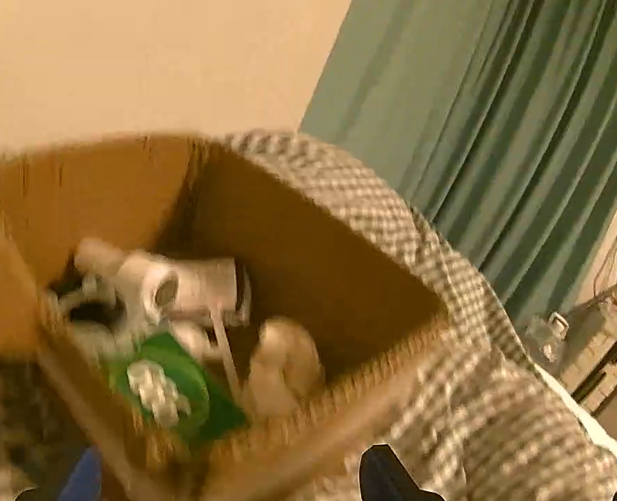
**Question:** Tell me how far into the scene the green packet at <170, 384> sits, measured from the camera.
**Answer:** In this image, the depth of the green packet at <170, 384> is roughly 25.8 cm.

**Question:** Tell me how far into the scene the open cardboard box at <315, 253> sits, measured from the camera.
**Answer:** In this image, the depth of the open cardboard box at <315, 253> is roughly 36.0 cm.

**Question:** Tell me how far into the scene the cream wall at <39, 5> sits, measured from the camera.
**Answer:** In this image, the depth of the cream wall at <39, 5> is roughly 34.0 cm.

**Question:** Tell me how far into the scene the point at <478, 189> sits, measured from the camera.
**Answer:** In this image, the depth of the point at <478, 189> is roughly 220.6 cm.

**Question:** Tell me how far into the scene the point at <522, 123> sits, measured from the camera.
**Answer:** In this image, the depth of the point at <522, 123> is roughly 200.7 cm.

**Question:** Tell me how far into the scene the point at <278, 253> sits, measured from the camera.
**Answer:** In this image, the depth of the point at <278, 253> is roughly 38.2 cm.

